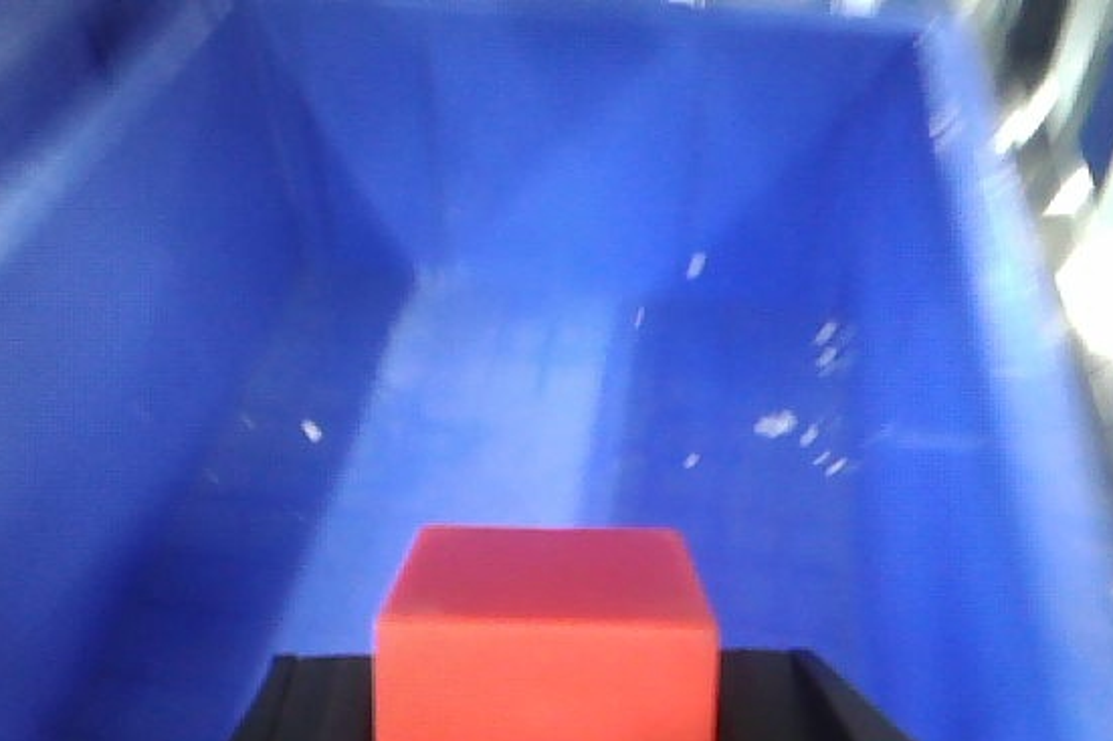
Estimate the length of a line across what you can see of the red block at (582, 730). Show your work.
Real size ≈ 3.4 cm
Endpoints: (375, 727), (716, 733)
Size in the image = √((716 - 375)² + (733 - 727)²) = 341 px
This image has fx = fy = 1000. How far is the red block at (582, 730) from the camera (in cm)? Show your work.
Distance = focal length × real size / size in the image = 1000 × 3.4 / 341 = 10.0 cm
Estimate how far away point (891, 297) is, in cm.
44.2
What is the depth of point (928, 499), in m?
0.357
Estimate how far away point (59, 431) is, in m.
0.374
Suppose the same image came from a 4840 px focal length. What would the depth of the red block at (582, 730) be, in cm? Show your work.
Distance = focal length × real size / size in the image = 4840 × 3.4 / 341 = 48.3 cm
